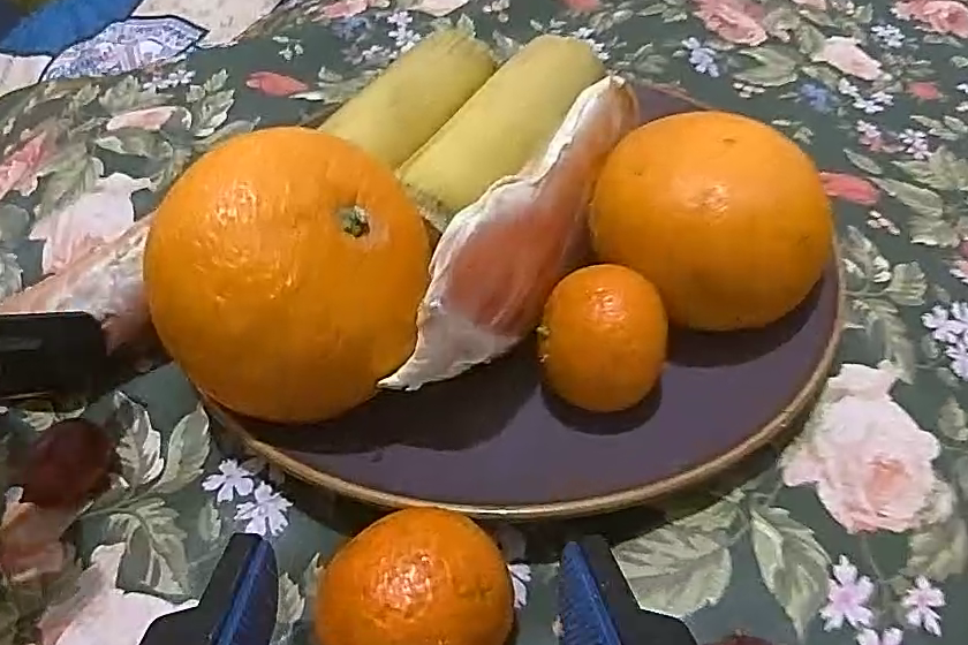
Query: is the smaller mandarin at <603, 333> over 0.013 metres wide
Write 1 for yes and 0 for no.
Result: 1
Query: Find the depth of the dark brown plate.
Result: Approximately 0.162 metres.
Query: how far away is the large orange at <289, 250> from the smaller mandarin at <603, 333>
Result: Approximately 0.068 metres.
